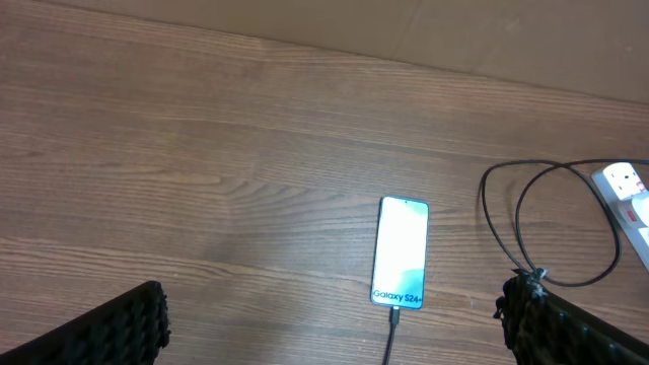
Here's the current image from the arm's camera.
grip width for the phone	7.3 centimeters
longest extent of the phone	15.7 centimeters
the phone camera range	49.2 centimeters
